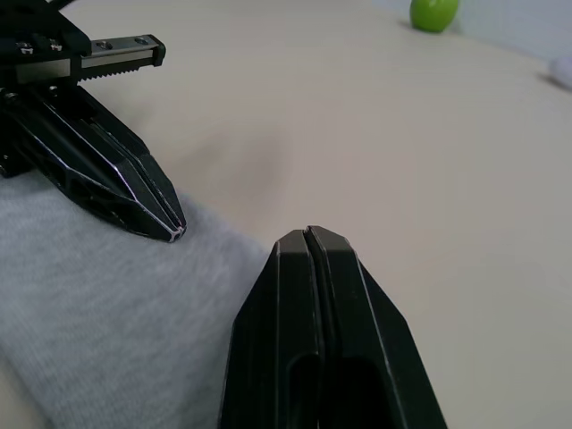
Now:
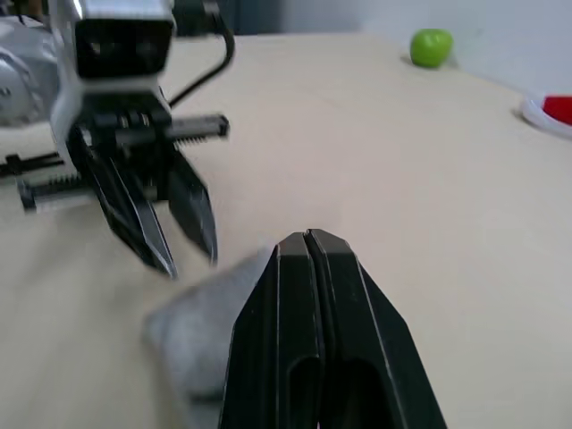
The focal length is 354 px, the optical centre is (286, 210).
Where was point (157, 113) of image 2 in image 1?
moved
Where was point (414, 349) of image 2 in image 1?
on the gripper
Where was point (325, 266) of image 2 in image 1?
on the gripper
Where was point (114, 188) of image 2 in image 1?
moved
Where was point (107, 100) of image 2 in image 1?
out of view
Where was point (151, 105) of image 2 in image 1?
moved
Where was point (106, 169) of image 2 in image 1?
moved
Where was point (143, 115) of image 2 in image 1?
moved
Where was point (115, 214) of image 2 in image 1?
moved
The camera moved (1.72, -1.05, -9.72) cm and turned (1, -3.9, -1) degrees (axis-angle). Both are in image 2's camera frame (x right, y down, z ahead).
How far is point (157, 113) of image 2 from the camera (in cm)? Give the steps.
Match in image 1: it moved, so can't triangulate
Estimated depth: about 18.4 cm
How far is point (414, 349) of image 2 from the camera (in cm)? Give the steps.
Match in image 1: it moves with the camera, so can't triangulate
Estimated depth: about 6.0 cm
